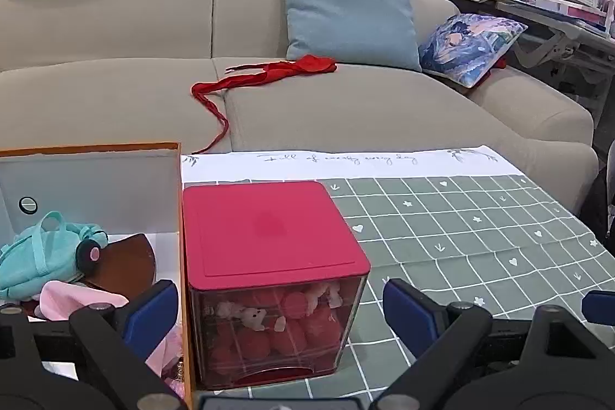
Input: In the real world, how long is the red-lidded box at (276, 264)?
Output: 16.2 centimeters
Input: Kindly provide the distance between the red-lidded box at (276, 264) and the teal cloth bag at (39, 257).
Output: 20.9 centimeters
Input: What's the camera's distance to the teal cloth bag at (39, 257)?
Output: 30.3 centimeters
